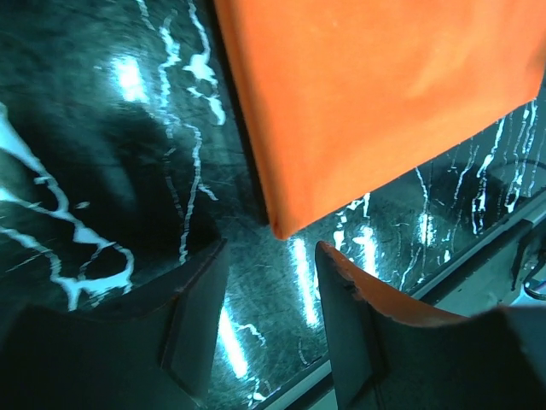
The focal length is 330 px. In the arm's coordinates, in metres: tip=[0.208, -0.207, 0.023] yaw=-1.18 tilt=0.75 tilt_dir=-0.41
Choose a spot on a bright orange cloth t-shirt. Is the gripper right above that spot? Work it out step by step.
Bright orange cloth t-shirt: at (357, 90)
Going straight down, the gripper lands at: (253, 238)
Gap right in the image: about 0.044 m
Gap up in the image: about 0.068 m
Image right, in the arm's axes = (cos(yaw), sin(yaw)) = (cos(-1.18), sin(-1.18)) = (0.381, -0.925)
Image up, in the arm's axes = (-sin(yaw), cos(yaw)) = (0.925, 0.381)
Move = gap right * image right + gap up * image up = 0.044 * (0.381, -0.925) + 0.068 * (0.925, 0.381) = (0.080, -0.015) m
New position = tip + move = (0.208, -0.207) + (0.080, -0.015) = (0.288, -0.222) m
Length of the move = sqrt(0.080^2 + (-0.015)^2) = 0.081 m
Lined up (within 0.02 m)? 0.081 >= 0.02, so no
